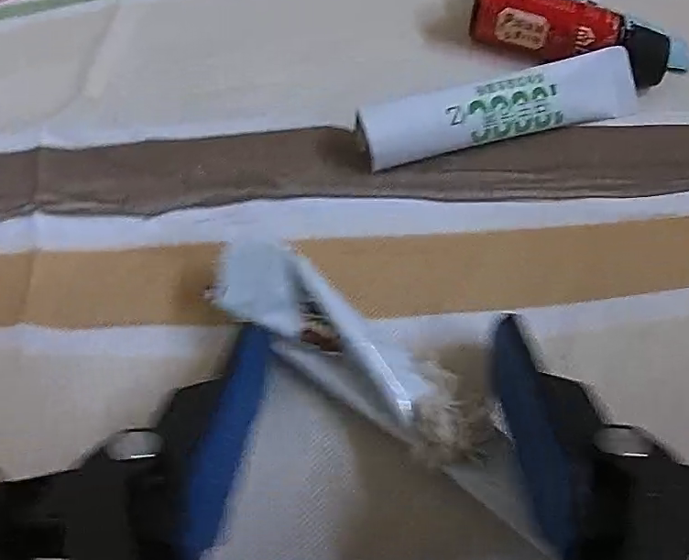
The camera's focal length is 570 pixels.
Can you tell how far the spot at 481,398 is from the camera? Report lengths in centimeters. 12 centimeters
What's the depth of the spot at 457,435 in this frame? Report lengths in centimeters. 11 centimeters
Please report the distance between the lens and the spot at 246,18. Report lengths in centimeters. 20 centimeters
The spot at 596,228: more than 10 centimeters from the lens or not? yep
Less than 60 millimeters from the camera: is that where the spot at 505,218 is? nope
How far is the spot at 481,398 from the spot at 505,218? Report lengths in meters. 0.05 meters
